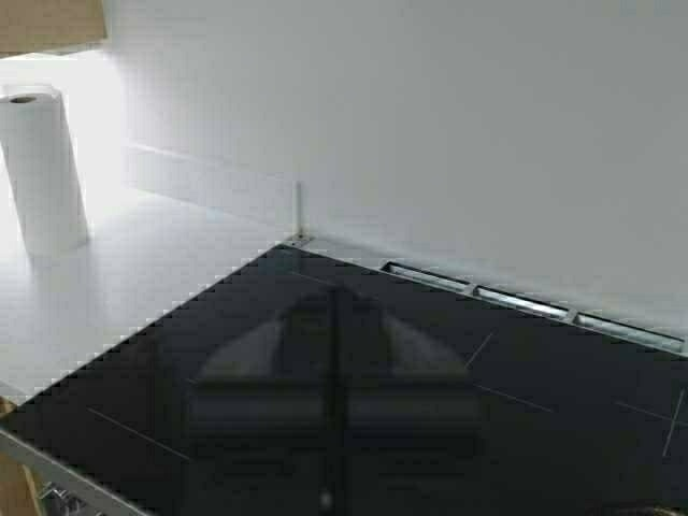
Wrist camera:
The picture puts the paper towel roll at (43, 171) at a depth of 107cm.
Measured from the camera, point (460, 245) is 104cm away.
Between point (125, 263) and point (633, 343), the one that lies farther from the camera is point (125, 263).
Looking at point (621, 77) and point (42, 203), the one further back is point (42, 203).
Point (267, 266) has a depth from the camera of 109cm.
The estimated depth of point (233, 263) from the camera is 110cm.
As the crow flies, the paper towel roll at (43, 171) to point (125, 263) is 18cm.
